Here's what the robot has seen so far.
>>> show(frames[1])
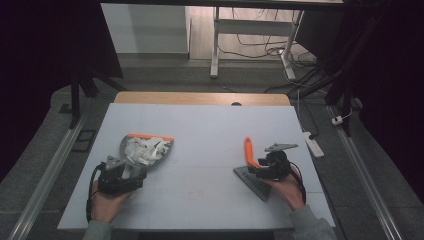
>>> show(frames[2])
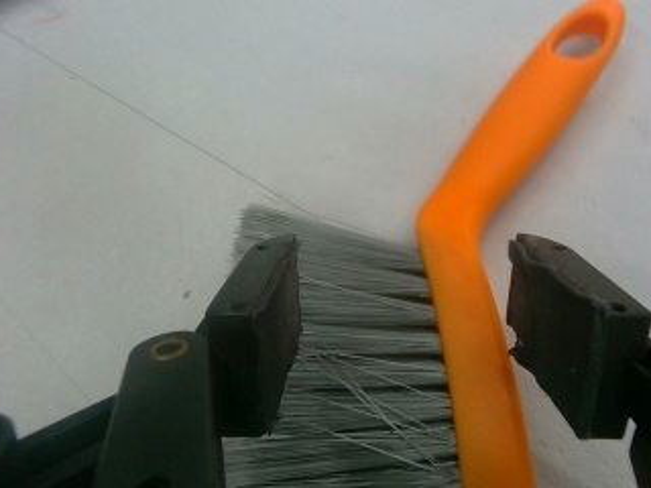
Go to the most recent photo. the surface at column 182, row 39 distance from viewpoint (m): 0.219
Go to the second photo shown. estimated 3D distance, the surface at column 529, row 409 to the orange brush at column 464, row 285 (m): 0.033
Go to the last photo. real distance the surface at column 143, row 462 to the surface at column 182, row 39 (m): 0.215
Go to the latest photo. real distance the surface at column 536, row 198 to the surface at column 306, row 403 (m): 0.097
